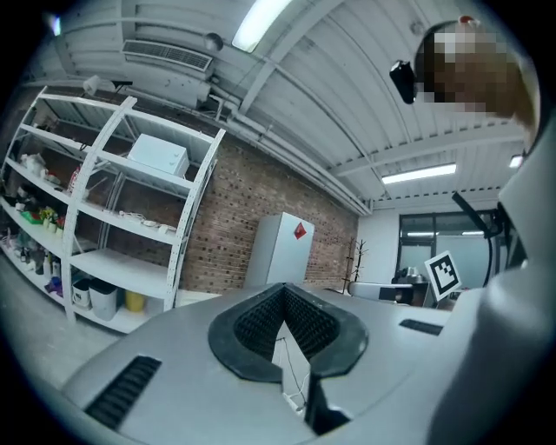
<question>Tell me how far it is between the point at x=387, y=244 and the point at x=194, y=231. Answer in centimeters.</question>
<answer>412</answer>
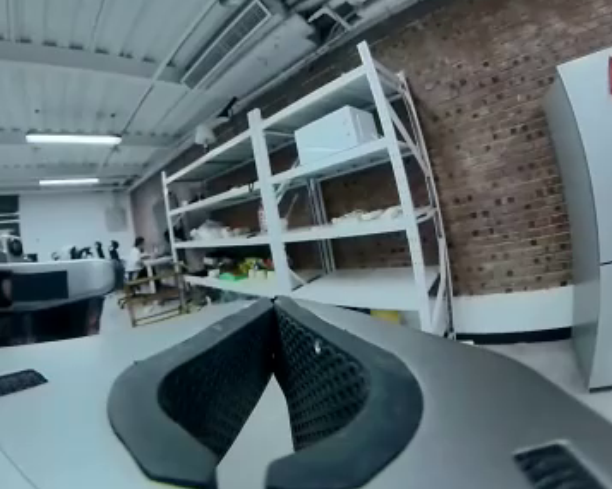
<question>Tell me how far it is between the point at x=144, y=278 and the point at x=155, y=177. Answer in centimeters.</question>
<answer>237</answer>
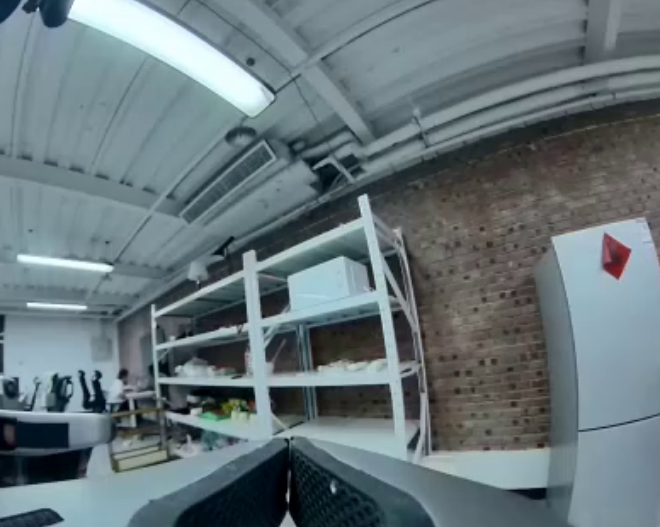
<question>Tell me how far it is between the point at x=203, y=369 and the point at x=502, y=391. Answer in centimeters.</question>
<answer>289</answer>
